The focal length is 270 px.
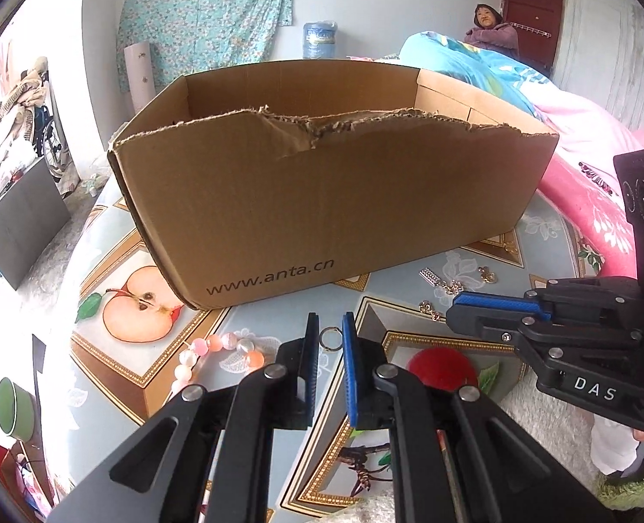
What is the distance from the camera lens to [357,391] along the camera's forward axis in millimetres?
73

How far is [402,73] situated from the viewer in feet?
0.892

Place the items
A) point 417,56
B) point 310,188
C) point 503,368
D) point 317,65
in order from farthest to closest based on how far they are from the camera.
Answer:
point 417,56
point 317,65
point 503,368
point 310,188

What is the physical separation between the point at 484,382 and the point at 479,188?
12.6 cm

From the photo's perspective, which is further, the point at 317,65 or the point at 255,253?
the point at 317,65

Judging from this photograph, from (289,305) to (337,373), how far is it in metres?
0.052

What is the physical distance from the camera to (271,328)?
6.00 inches

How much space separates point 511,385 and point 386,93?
344mm

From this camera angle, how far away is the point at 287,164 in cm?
9.9

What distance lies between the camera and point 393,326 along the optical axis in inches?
6.14

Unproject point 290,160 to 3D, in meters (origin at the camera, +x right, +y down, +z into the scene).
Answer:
(-0.012, -0.039, 0.098)

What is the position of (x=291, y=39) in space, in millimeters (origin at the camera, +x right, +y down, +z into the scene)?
(-259, -1727, 1530)

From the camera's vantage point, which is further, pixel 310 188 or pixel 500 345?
pixel 500 345

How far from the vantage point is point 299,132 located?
8.9 cm

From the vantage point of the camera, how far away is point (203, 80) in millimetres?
215

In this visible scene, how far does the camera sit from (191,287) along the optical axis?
0.134m

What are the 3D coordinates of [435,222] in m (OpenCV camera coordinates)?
(0.075, -0.026, 0.164)

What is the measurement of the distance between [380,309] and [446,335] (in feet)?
0.153

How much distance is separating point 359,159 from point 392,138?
0.059 ft

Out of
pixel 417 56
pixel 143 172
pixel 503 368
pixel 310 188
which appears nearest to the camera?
pixel 143 172

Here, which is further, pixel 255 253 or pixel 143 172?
pixel 255 253

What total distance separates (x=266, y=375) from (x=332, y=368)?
0.226 ft

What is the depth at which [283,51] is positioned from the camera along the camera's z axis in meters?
1.600
